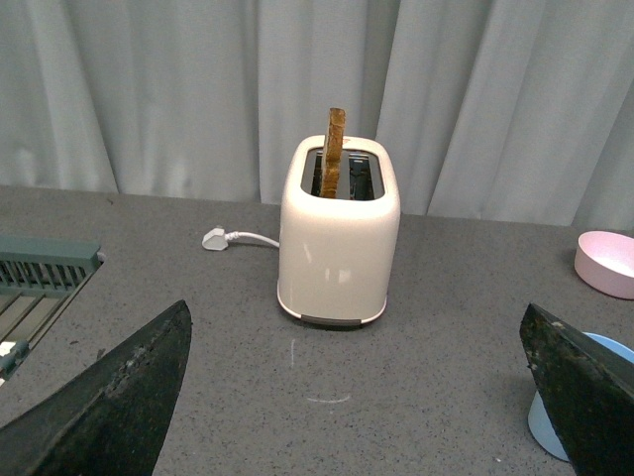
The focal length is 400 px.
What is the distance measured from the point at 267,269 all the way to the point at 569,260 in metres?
0.480

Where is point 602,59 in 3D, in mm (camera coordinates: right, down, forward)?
(408, -262, 559)

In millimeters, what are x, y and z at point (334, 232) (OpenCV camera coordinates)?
(18, -11, 398)

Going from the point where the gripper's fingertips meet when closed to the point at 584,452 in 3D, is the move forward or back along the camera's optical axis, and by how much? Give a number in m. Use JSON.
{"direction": "back", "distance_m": 0.022}

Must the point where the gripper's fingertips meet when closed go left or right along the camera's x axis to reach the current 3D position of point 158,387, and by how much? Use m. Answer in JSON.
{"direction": "left", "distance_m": 0.043}

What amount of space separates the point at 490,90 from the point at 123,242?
1.971ft

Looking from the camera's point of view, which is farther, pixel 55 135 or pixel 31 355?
pixel 55 135

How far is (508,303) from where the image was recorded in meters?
0.533

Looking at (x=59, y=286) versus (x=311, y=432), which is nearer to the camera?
(x=311, y=432)

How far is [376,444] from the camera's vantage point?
360 millimetres

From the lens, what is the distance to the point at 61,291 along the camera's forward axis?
58.8cm

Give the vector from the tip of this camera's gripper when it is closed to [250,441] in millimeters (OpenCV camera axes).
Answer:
(-70, 160, 254)

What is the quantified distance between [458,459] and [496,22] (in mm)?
536

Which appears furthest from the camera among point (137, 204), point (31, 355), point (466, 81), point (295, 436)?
point (137, 204)

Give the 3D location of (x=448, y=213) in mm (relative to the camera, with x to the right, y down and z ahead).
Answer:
(238, -55, 715)

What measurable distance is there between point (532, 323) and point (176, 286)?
496 mm

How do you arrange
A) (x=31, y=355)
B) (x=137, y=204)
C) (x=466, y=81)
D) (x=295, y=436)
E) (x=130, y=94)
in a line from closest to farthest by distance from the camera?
1. (x=295, y=436)
2. (x=31, y=355)
3. (x=466, y=81)
4. (x=130, y=94)
5. (x=137, y=204)

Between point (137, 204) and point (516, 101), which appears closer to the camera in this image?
point (516, 101)

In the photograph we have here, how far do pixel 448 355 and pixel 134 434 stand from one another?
0.431m

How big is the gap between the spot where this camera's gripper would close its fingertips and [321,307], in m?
0.354

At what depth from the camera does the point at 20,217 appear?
65.5cm

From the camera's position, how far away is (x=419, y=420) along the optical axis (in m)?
0.382

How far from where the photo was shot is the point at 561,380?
0.279 feet

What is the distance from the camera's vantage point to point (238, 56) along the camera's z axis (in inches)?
23.52

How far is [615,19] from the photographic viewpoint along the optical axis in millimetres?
533

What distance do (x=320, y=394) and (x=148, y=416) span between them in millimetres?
344

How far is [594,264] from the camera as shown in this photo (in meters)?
0.558
